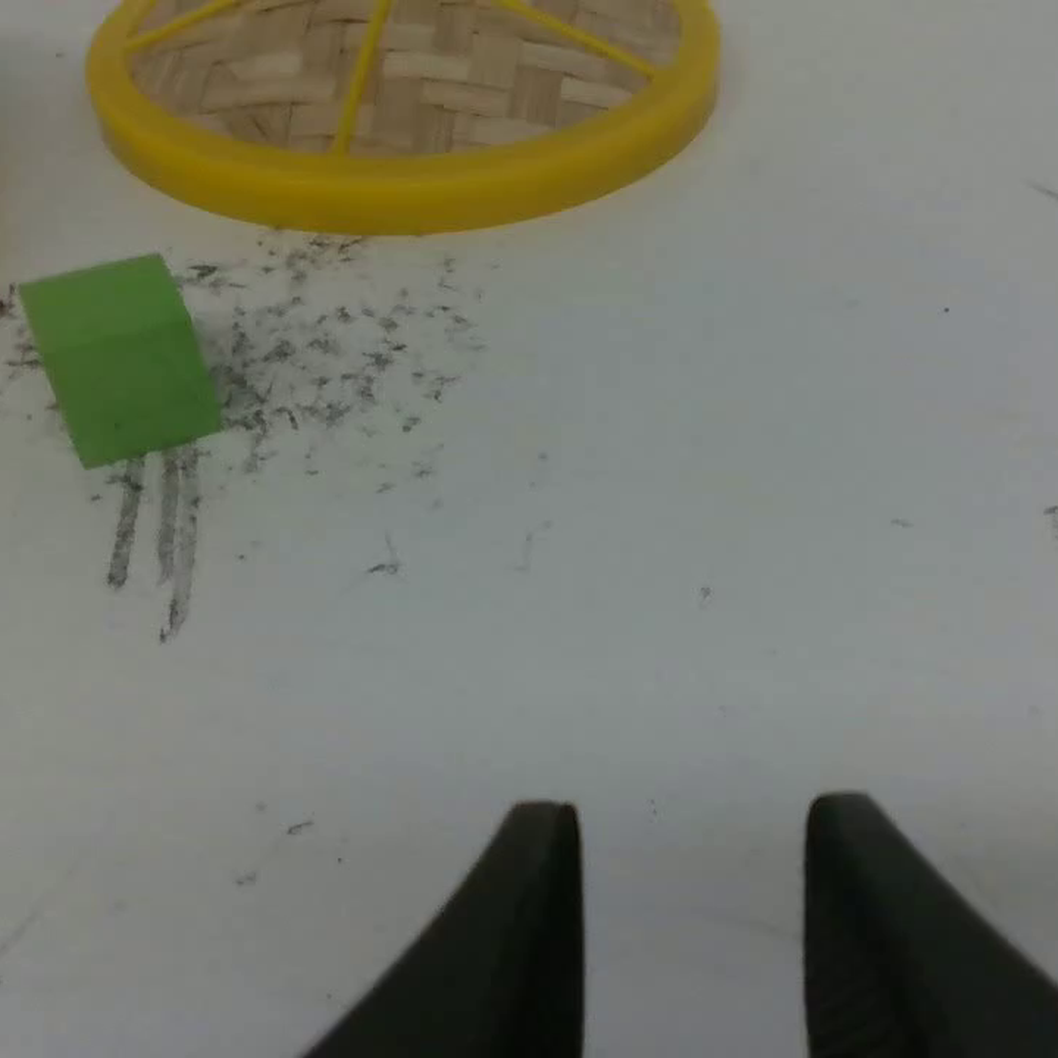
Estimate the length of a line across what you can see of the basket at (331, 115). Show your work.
True size ≈ 20.2 cm
Endpoints: (100, 116), (707, 116)
Size in the image = 707 - 100 = 607 px
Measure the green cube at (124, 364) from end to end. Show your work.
True size ≈ 4.7 cm
Endpoints: (93, 267), (151, 450)
Size in the image = √((151 - 93)² + (450 - 267)²) = 192 px
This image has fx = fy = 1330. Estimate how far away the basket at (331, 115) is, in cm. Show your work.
Distance = focal length × true size / size in the image = 1330 × 20.2 / 607 = 44.3 cm
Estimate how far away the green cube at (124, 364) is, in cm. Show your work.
Distance = focal length × true size / size in the image = 1330 × 4.7 / 192 = 32.6 cm
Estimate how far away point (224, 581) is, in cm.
30.8
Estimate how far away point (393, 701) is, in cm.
28.2
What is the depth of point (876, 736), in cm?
27.5
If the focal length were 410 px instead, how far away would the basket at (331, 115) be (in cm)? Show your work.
Distance = focal length × true size / size in the image = 410 × 20.2 / 607 = 13.6 cm
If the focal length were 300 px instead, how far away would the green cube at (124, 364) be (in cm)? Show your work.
Distance = focal length × true size / size in the image = 300 × 4.7 / 192 = 7.3 cm
